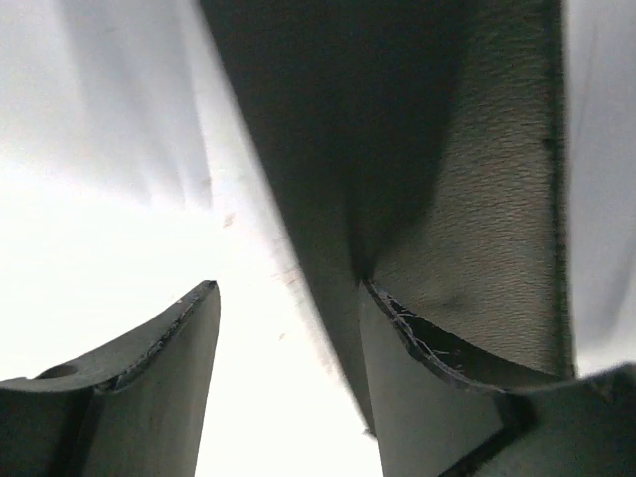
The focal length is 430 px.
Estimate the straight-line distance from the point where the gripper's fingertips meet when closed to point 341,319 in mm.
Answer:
51

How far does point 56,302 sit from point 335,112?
133 mm

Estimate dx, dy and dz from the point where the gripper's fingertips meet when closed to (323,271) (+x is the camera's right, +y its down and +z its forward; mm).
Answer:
(13, -5, 31)

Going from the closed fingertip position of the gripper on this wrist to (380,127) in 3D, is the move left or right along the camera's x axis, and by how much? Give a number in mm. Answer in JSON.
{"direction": "right", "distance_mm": 32}

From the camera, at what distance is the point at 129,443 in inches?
2.60

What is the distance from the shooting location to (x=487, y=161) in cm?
16.3

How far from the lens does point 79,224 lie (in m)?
0.155

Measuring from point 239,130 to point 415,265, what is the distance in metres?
0.090

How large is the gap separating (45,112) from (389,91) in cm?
11.6

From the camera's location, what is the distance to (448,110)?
0.152 m

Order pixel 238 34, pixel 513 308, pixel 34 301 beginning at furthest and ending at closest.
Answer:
1. pixel 513 308
2. pixel 34 301
3. pixel 238 34

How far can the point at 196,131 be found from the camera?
0.493 ft

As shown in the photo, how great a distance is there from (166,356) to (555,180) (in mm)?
154

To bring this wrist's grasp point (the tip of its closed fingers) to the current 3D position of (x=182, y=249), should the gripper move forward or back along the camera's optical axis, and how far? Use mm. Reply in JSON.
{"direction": "forward", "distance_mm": 19}

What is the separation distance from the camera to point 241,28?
0.136m

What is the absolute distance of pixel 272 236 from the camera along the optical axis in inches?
6.86

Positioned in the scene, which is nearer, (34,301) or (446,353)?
(446,353)

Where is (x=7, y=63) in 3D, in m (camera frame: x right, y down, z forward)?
(-0.098, -0.056, 0.128)

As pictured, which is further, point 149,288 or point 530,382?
point 149,288

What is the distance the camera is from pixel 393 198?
0.166 m

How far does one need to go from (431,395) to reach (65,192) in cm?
14.1

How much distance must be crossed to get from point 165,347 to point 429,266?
4.86 inches

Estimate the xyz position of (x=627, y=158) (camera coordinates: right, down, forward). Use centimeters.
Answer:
(13.6, -3.5, 19.5)

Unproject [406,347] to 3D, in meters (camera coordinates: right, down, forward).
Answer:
(0.018, 0.022, 0.090)

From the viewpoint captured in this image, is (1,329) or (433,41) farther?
(1,329)

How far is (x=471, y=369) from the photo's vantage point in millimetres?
77

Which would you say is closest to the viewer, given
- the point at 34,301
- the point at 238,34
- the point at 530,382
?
the point at 530,382
